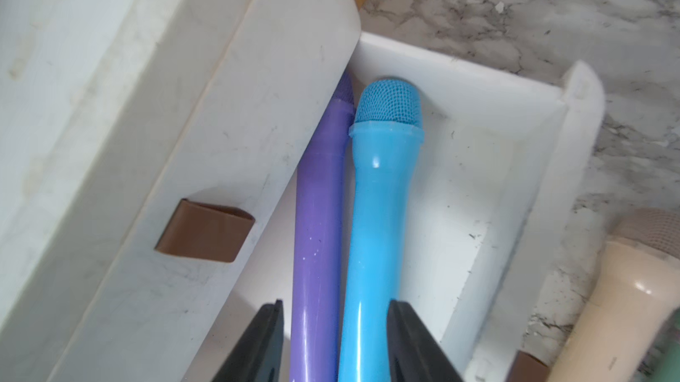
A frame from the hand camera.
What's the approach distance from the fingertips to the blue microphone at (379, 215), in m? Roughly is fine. Roughly 0.08 meters.
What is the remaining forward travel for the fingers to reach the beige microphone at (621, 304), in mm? Roughly 69 millimeters.
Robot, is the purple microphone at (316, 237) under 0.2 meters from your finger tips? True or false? True.
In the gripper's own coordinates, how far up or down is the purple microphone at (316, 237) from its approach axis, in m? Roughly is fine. Down: 0.04 meters.
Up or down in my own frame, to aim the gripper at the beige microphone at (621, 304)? Down.
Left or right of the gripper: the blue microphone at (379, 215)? Right.
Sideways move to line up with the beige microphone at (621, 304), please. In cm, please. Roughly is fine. Right: 20 centimeters.
